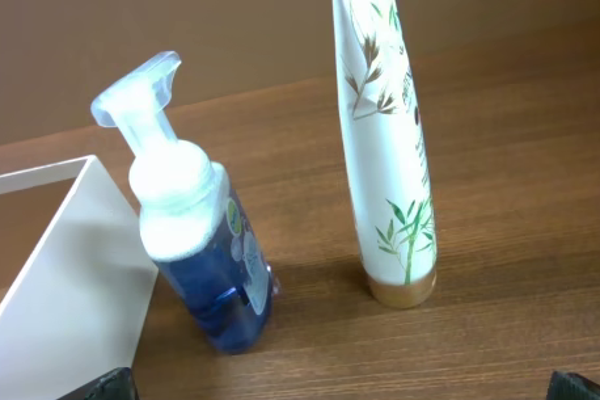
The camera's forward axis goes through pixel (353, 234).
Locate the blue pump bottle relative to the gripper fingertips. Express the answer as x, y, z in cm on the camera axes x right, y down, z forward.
(-8.0, -4.0, 12.3)
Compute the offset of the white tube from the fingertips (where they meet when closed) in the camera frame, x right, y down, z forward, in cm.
(1.6, -7.1, 10.9)
